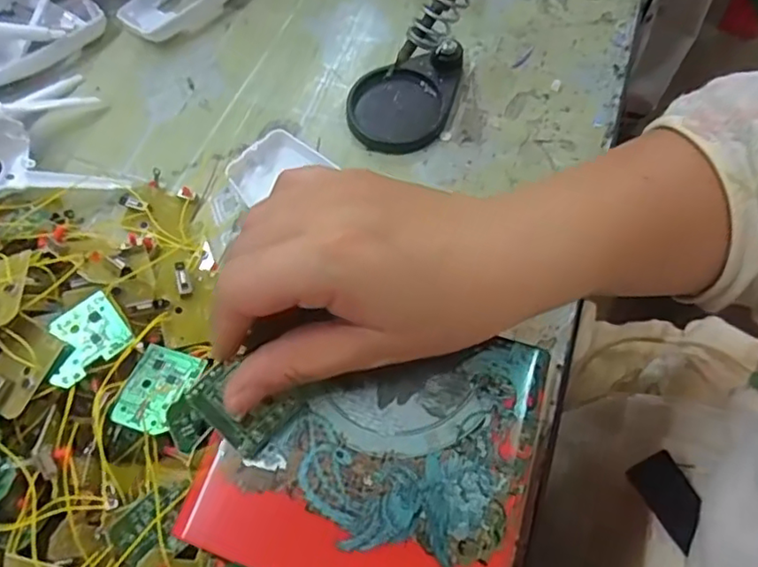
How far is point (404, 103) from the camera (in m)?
0.393
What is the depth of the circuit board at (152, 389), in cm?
29.9
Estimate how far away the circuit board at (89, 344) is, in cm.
30.1
